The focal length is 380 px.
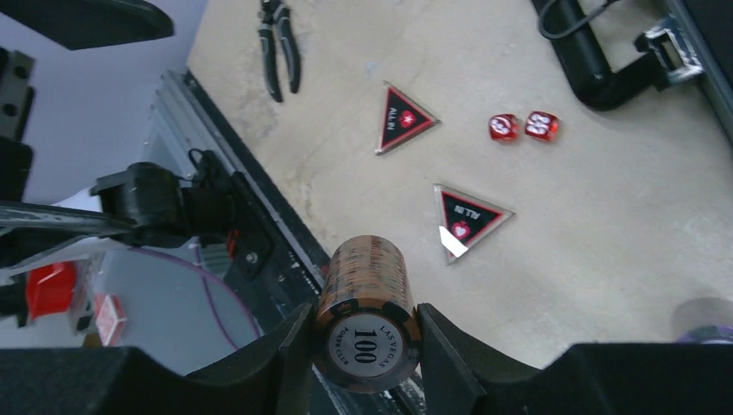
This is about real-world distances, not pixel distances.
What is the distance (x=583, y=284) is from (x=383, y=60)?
0.852ft

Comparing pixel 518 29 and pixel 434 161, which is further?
pixel 434 161

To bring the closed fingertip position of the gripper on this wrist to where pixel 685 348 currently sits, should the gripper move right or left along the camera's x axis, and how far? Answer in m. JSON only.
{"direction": "right", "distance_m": 0.031}

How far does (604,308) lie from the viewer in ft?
0.832

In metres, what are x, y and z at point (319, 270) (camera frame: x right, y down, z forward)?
(-0.060, 0.065, 0.421)

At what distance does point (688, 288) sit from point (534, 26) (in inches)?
8.06

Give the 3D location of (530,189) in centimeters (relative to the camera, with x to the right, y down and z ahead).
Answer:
(11.8, -1.7, 28.1)

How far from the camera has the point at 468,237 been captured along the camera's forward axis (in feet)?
1.000

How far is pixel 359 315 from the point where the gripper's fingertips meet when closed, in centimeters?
2.1

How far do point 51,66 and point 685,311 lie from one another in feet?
2.441

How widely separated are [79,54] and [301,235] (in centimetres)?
42.1

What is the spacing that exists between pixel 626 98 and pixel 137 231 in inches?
17.23

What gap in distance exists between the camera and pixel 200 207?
1.497ft

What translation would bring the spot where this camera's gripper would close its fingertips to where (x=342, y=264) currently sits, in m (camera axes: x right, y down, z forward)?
(-0.010, -0.014, 0.011)

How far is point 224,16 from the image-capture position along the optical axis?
1.731 ft

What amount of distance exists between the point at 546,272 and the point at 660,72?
0.145m

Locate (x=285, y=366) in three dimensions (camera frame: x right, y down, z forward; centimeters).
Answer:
(-1.9, 3.3, 7.9)

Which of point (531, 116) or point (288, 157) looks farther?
point (288, 157)

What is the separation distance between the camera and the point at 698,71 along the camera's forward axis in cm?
18.3

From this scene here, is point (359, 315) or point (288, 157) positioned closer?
point (359, 315)

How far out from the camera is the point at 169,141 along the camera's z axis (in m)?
0.622

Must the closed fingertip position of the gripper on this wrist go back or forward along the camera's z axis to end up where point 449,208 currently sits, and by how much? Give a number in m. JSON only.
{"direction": "forward", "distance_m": 0.169}

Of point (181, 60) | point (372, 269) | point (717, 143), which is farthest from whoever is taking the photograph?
point (181, 60)

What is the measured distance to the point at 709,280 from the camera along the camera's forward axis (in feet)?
0.724

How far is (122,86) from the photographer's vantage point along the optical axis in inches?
23.01

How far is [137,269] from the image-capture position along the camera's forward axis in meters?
0.697

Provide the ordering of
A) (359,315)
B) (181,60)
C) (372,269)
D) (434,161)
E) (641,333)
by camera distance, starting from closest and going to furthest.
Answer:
(359,315), (372,269), (641,333), (434,161), (181,60)
